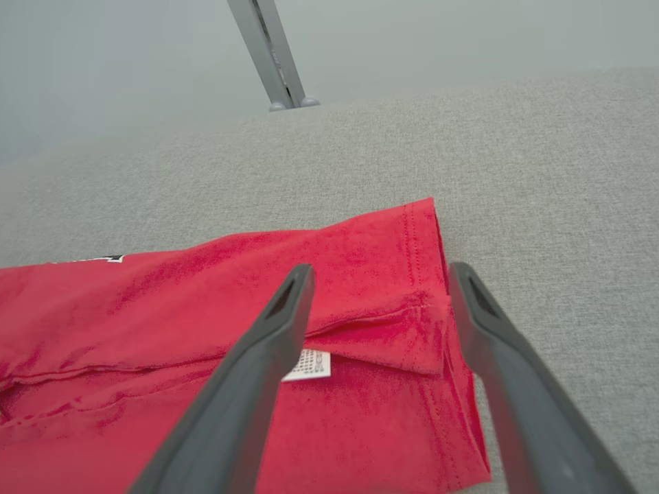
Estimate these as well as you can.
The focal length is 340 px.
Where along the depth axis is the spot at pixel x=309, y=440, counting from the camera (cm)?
16 cm

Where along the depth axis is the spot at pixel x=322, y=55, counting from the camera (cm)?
64 cm

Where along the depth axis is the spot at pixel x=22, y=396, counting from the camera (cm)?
22 cm

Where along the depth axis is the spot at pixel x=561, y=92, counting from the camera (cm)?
29 cm

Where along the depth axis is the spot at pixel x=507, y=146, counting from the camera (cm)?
26 cm

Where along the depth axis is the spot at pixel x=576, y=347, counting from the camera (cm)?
15 cm

